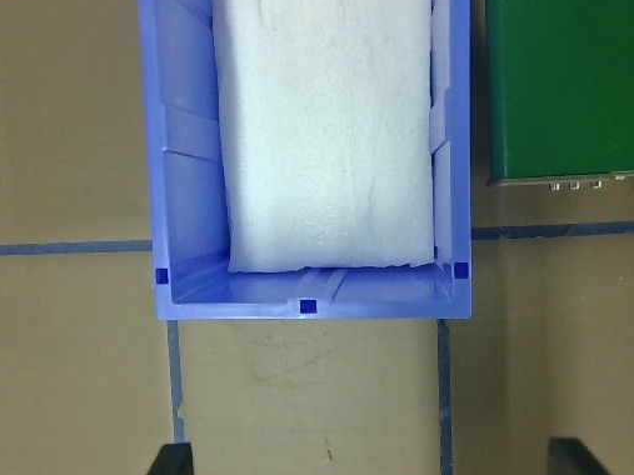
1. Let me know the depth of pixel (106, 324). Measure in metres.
0.528m
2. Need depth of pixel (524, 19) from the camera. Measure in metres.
0.400m
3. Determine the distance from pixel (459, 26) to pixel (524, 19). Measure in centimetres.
8.8cm
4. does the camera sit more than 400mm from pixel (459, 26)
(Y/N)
N
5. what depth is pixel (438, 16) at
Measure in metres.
0.397m
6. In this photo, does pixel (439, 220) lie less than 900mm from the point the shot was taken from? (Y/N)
Y
